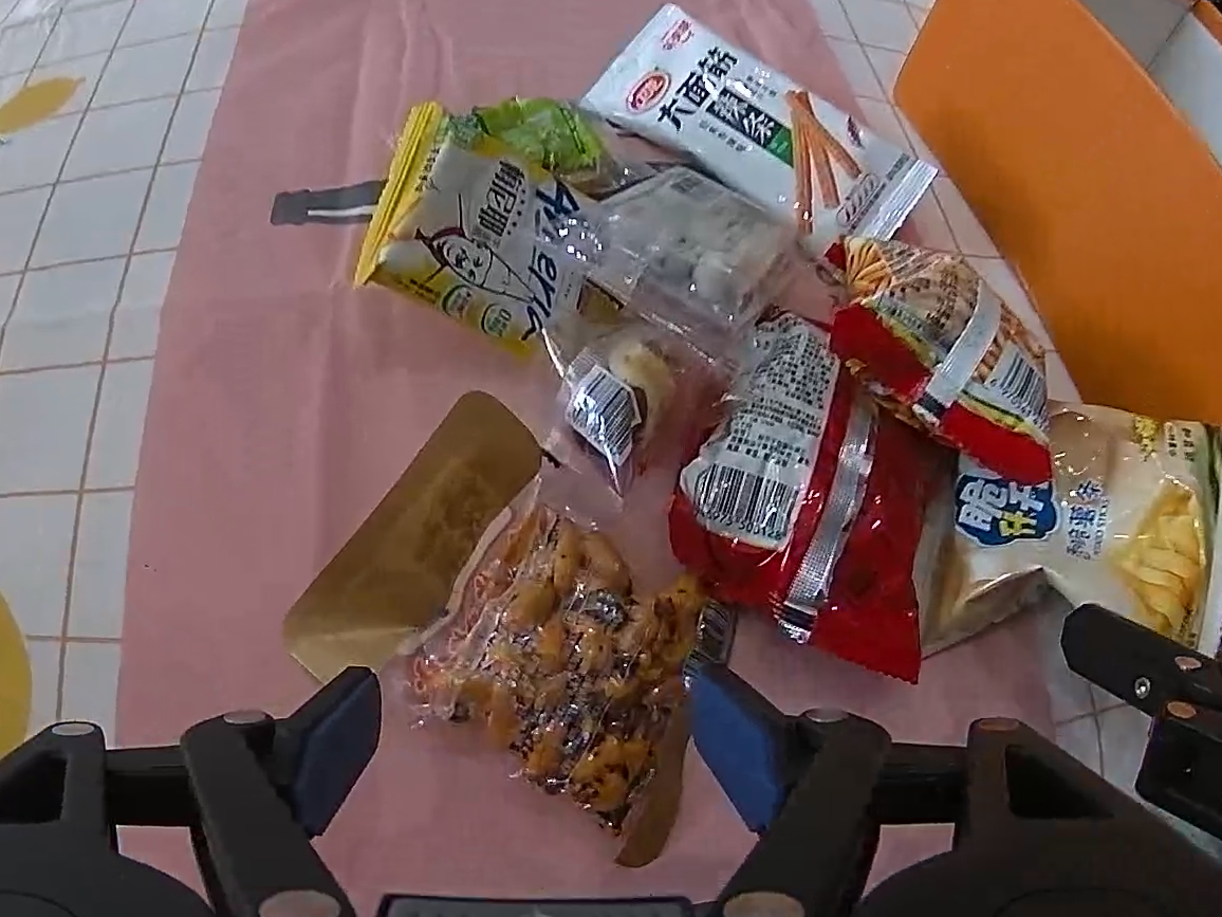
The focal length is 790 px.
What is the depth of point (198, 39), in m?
0.305
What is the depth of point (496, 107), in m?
0.257
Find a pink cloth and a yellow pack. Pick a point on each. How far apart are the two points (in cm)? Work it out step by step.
Pink cloth: at (294, 391), depth ≈ 23.5 cm
Yellow pack: at (469, 234), depth ≈ 22.0 cm
Gap in the image plane ≈ 7.1 cm
Depth gap = 23.5 − 22.0 = 1.5 cm
Straight-line distance = √(gap in the image plane² + depth gap²) = √(7.1² + 1.5²) = 7.3 cm
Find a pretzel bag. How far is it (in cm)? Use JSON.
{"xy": [933, 338], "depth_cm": 19.7}
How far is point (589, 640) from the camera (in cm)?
19.0
